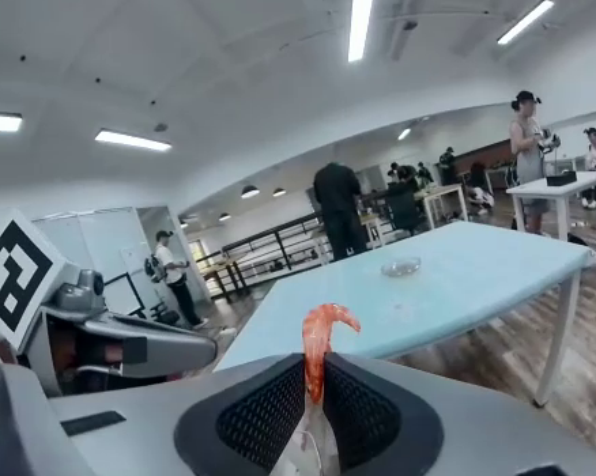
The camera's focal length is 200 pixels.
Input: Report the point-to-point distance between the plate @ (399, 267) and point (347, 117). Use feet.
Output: ~11.6 feet
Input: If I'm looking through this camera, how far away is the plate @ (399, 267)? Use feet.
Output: ~2.4 feet
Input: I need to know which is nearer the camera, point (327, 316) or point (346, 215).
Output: Point (327, 316)
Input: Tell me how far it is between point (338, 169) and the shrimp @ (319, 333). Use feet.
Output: ~8.1 feet
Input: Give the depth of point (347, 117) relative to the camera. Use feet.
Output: ~11.1 feet
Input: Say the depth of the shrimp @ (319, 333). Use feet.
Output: ~0.4 feet
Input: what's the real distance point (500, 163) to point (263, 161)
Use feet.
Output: ~18.3 feet
